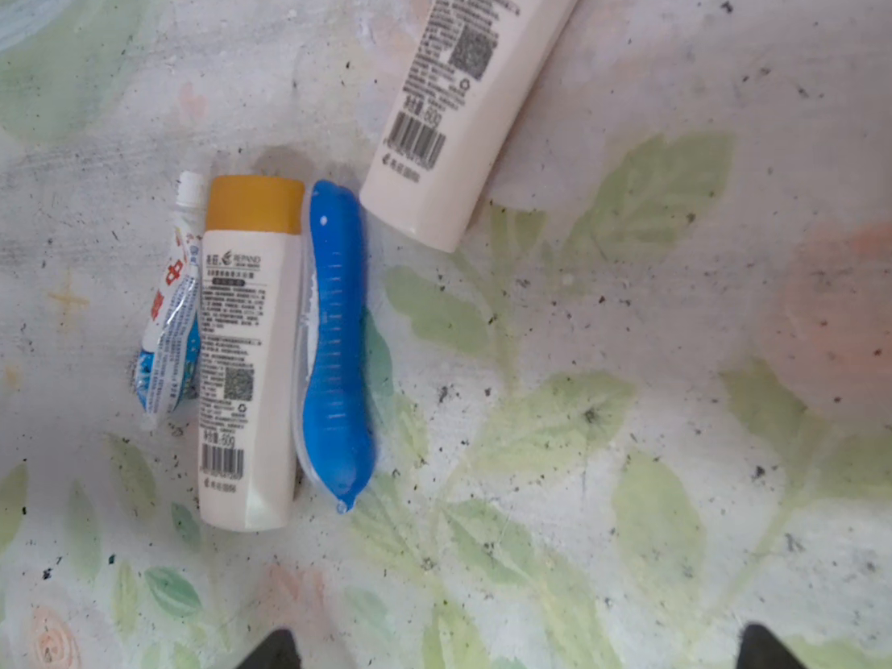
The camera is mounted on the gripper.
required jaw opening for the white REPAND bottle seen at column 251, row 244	0.03 metres
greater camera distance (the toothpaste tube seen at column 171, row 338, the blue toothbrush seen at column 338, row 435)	the toothpaste tube
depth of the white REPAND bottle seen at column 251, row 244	0.19 metres
